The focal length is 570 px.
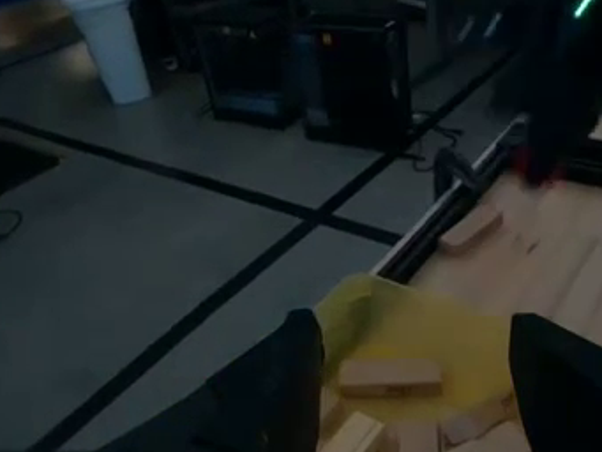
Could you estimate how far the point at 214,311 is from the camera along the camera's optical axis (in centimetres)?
187.1

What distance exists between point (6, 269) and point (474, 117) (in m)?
2.104

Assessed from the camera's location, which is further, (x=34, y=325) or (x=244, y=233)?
(x=244, y=233)

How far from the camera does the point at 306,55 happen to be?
254.4 cm

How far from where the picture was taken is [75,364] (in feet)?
5.898

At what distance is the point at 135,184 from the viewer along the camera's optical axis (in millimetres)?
2703

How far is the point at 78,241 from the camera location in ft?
7.845

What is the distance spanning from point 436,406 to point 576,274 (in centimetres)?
19.5

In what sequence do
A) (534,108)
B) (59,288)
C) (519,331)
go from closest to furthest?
(519,331) → (534,108) → (59,288)

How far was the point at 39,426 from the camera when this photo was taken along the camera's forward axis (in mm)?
1625

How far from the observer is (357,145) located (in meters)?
2.655

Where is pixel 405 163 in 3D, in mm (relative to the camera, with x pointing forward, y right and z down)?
(2455, 457, -271)

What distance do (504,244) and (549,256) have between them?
0.046 meters

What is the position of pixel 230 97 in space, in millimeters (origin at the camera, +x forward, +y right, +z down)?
(3079, -357, -667)

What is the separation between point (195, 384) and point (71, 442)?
337mm

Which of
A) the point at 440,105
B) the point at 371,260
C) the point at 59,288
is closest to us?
the point at 371,260

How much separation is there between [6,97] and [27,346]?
2645mm

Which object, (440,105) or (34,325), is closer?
(34,325)

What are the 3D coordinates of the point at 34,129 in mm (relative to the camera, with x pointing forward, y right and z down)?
(3500, -1513, -549)

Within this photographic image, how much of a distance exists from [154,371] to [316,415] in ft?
5.608

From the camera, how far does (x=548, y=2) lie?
0.349 m

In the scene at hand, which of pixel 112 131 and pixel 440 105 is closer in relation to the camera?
pixel 440 105

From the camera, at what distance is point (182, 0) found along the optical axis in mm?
3662
